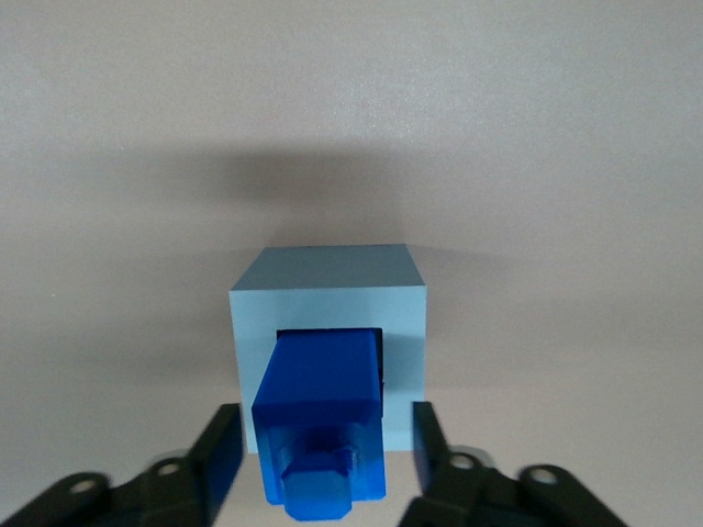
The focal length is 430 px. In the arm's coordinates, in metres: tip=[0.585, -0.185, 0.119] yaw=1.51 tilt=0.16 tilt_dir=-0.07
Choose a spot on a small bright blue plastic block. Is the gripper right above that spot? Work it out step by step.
Small bright blue plastic block: pixel (319, 405)
Where the gripper would land: (329, 409)
Error right in the image ≈ -0.002 m
Error up in the image ≈ 0.008 m
Image right, in the arm's axes = (cos(yaw), sin(yaw)) = (cos(1.51), sin(1.51)) = (0.061, 0.998)
Image up, in the arm's axes = (-sin(yaw), cos(yaw)) = (-0.998, 0.061)
Move = error right * image right + error up * image up = -0.002 * (0.061, 0.998) + 0.008 * (-0.998, 0.061) = (-0.008, -0.002) m
New position = tip + move = (0.585, -0.185) + (-0.008, -0.002) = (0.577, -0.187) m
Distance to move = sqrt((-0.008)^2 + (-0.002)^2) = 0.008 m
Lined up (within 0.02 m)? 0.008 < 0.02, so yes
